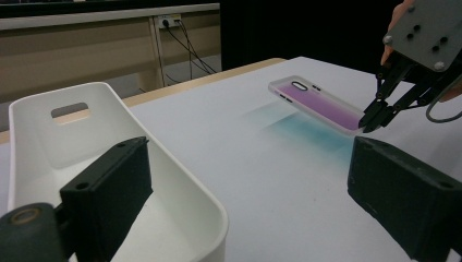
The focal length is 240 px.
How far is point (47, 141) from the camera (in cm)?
28.5
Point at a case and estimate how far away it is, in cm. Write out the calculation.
Location: (318, 102)
Edges: (277, 80), (358, 125)
Size in pixels = √((358 − 277)² + (125 − 80)²) = 93 px
True size ≈ 13.4 cm
Distance from the camera = focal length × true size ÷ size in pixels = 240 × 13.4 ÷ 93 = 34.6 cm
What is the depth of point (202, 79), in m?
0.630
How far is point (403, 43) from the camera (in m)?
0.201
